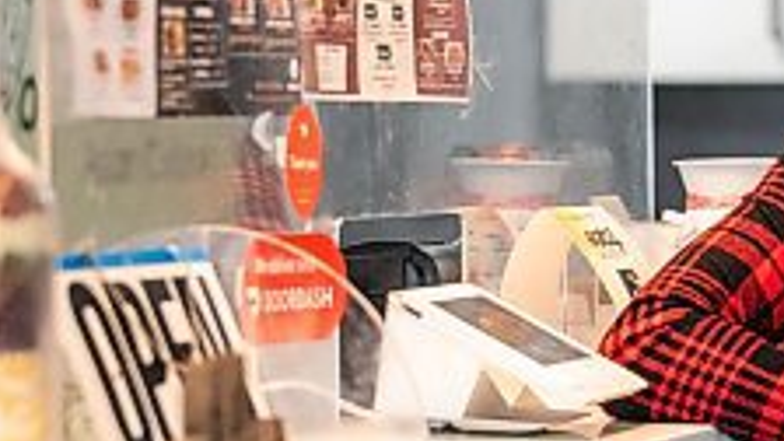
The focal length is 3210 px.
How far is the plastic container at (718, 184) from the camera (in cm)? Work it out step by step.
Edges: (673, 162), (775, 162)
True span ≈ 8.5 cm
Span in the image = 775 - 673 = 102 px
Depth = focal length * true span / span in the image = 3210 * 8.5 / 102 = 267.5 cm
